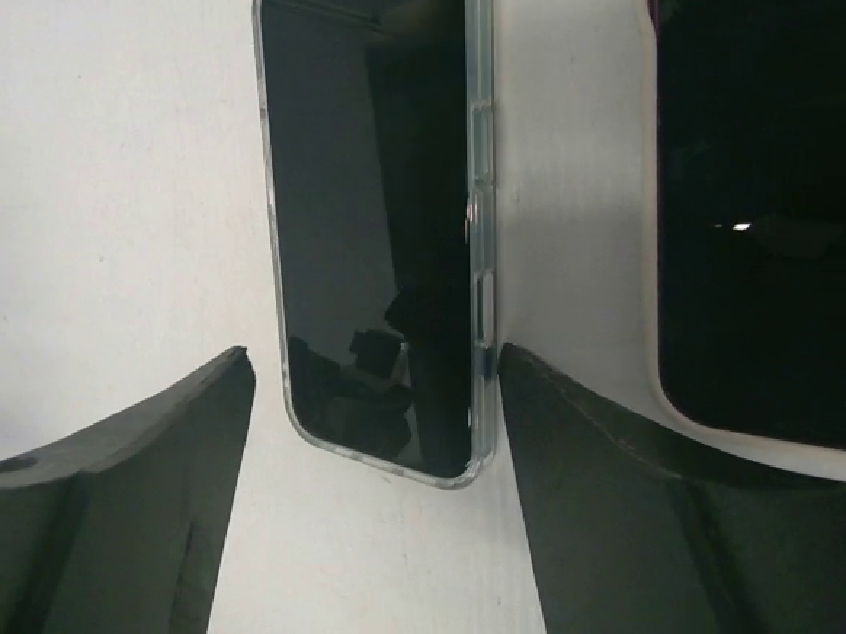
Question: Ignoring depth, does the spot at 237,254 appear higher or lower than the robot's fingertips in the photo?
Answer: Higher.

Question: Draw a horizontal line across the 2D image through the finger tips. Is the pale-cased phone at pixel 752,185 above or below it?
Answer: Above.

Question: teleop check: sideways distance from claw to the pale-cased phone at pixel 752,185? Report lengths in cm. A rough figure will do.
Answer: 7 centimetres right.

